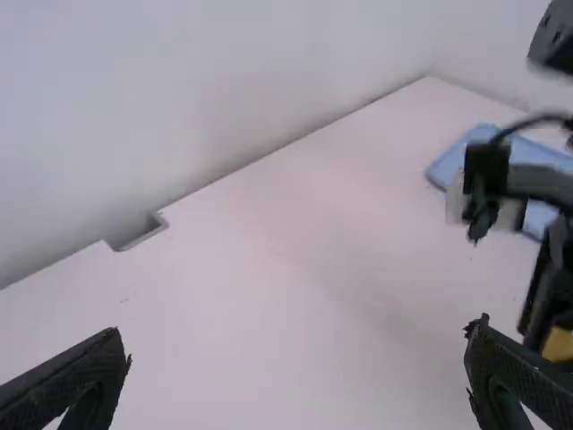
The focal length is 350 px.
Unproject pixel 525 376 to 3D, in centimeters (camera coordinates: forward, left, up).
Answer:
(7.1, -4.7, -3.3)

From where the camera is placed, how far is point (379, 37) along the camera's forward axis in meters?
0.631

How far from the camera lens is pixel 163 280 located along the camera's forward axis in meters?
0.357

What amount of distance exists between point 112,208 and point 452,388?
399mm

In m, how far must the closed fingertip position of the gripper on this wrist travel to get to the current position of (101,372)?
0.048

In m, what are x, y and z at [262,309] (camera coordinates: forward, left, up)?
(0.346, 0.031, -0.090)

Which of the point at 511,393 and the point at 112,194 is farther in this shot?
the point at 112,194

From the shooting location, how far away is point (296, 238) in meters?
0.420

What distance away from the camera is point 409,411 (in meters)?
0.290

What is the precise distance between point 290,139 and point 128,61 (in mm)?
306

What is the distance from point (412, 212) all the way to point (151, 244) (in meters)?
0.336

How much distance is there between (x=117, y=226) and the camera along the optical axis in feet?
1.374

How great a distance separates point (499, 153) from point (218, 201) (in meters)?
0.336

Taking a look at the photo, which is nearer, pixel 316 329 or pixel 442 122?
pixel 316 329

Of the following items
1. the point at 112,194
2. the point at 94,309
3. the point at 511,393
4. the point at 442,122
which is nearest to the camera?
the point at 511,393

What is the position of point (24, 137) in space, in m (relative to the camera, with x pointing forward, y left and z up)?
(0.298, 0.232, 0.070)

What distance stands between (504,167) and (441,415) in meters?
0.219

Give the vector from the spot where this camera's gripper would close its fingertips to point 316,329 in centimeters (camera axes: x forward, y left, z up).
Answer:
(24.1, -2.1, -7.2)

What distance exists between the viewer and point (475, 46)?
78.1cm

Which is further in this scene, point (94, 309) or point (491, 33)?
point (491, 33)

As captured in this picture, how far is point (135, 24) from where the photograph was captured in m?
0.316

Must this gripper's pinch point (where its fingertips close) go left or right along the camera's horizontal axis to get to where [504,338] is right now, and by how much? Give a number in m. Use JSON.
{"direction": "right", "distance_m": 0.049}

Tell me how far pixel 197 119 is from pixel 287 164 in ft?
0.508

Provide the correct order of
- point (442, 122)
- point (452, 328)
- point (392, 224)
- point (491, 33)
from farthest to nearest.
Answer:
1. point (491, 33)
2. point (442, 122)
3. point (392, 224)
4. point (452, 328)

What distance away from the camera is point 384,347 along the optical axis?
33.0 centimetres

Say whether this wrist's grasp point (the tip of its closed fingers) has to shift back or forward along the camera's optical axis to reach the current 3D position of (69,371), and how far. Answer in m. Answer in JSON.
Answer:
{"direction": "back", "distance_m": 0.023}

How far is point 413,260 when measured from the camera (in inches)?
16.37
